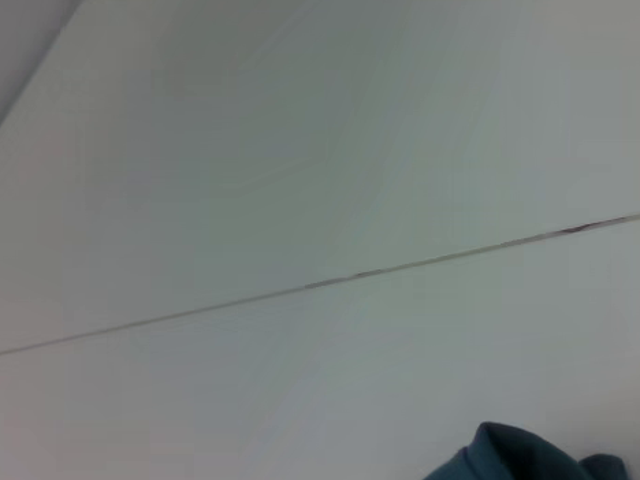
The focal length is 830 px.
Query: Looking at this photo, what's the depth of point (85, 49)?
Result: The photo places point (85, 49) at a depth of 94.8 cm.
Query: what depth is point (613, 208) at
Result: The camera is separated from point (613, 208) by 35.4 cm.
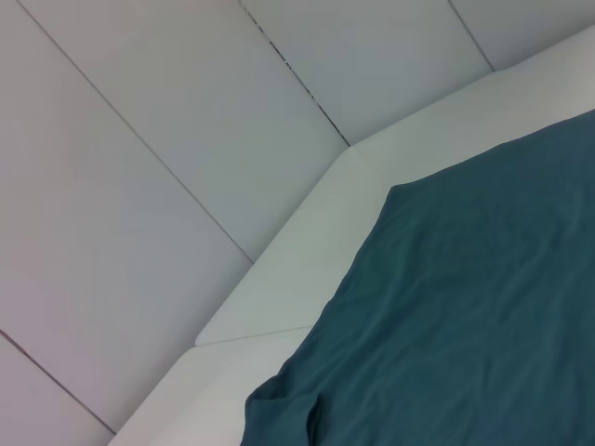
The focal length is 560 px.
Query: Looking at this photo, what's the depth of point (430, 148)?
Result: The photo places point (430, 148) at a depth of 89.2 cm.
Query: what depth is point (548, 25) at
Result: The camera is separated from point (548, 25) by 88.1 cm.
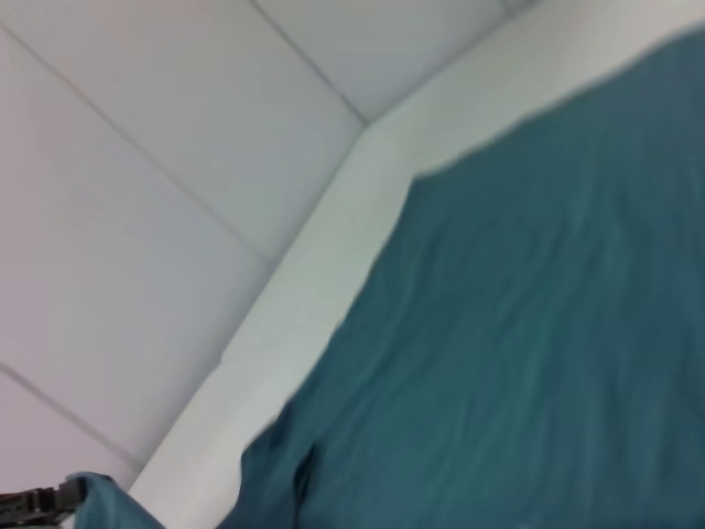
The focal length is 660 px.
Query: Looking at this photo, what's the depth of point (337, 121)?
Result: The photo places point (337, 121) at a depth of 131.7 cm.
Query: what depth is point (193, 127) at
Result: The camera is separated from point (193, 127) by 112.1 cm.
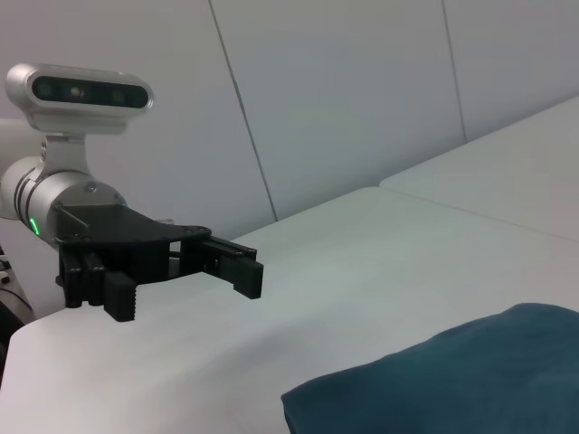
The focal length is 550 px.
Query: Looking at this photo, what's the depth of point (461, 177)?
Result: The photo places point (461, 177) at a depth of 82.9 cm.
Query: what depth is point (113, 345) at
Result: The camera is separated from point (113, 345) by 64.1 cm.
